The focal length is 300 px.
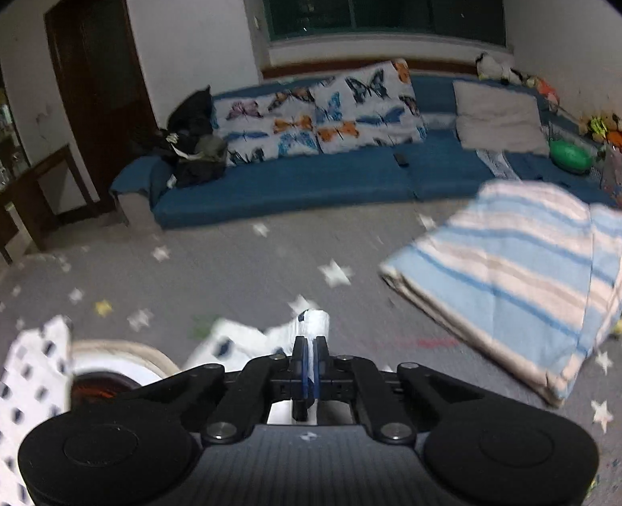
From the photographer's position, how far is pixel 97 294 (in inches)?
12.12

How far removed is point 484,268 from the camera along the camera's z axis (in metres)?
0.21

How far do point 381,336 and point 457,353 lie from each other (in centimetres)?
6.1

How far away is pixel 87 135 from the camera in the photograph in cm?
185.7

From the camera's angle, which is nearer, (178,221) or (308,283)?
(308,283)

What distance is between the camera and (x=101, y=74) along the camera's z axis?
1.60 metres

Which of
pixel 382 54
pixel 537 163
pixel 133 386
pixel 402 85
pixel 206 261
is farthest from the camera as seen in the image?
pixel 382 54

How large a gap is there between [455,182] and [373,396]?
120.8 centimetres

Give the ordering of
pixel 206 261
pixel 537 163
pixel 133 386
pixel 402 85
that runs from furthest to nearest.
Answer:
pixel 402 85 > pixel 537 163 > pixel 206 261 > pixel 133 386

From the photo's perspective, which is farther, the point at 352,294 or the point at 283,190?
the point at 283,190

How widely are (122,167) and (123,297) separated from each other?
7.850ft

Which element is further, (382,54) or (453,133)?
(382,54)

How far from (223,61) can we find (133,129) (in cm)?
93.3

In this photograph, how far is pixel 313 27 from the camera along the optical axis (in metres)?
1.91

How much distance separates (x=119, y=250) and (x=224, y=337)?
0.28 m

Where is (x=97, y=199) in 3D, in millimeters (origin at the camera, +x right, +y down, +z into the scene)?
(-1977, -530, 2220)

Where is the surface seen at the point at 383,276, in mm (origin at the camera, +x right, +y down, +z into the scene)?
(66, 21, 264)

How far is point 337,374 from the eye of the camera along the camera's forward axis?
0.09m

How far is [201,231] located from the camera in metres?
0.38

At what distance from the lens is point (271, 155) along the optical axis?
1.46 metres

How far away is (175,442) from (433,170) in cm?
133.2

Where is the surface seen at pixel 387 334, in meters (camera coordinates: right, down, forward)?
(0.060, 0.062, 0.219)

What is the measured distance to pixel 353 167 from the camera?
1266 millimetres
